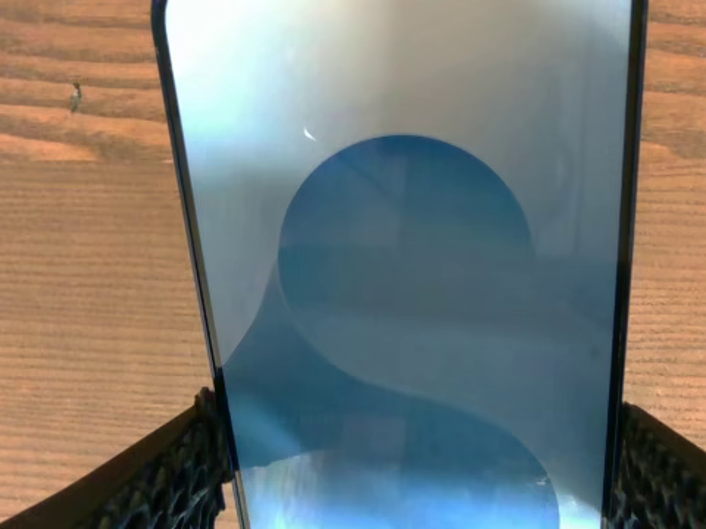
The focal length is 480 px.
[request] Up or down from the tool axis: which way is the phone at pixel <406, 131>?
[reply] up
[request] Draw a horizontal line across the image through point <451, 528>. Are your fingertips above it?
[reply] yes
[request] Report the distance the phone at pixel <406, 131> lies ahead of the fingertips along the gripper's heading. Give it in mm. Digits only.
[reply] 6
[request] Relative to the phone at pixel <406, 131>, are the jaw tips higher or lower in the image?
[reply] lower
